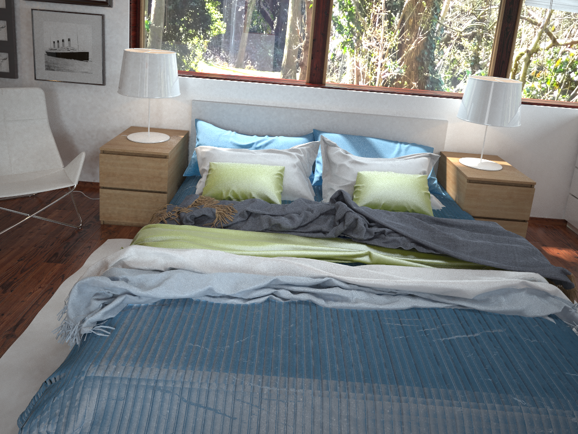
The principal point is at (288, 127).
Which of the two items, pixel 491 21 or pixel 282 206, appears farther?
pixel 491 21

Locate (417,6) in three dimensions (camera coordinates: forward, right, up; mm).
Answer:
(3580, 933, 879)

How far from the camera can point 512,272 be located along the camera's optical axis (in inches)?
83.4

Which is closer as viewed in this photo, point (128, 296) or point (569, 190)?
point (128, 296)

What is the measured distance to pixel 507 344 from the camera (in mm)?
1793

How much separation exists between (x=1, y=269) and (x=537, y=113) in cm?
357

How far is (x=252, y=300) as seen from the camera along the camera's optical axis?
1.91 m

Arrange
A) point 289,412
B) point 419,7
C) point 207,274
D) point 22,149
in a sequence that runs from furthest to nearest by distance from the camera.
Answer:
point 419,7
point 22,149
point 207,274
point 289,412

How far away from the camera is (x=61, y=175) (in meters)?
3.10

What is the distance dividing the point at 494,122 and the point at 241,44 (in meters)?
1.83

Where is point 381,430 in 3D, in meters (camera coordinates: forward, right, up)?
(1.44, 0.27, -0.89)

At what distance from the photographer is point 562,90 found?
3708 millimetres

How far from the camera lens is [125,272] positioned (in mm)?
1903

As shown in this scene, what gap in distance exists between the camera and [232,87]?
11.8 ft

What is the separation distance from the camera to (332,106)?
3.61 m

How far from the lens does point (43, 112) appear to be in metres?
3.31

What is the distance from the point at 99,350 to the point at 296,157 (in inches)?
69.3

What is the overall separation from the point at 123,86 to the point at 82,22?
2.32 ft

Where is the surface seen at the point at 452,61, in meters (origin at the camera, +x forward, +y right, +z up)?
(3.67, 1.22, 0.49)

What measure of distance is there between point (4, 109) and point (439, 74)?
3.02 m

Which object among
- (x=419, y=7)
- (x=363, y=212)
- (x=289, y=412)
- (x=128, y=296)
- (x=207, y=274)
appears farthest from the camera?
(x=419, y=7)

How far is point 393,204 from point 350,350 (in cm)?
127

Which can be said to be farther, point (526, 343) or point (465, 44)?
point (465, 44)
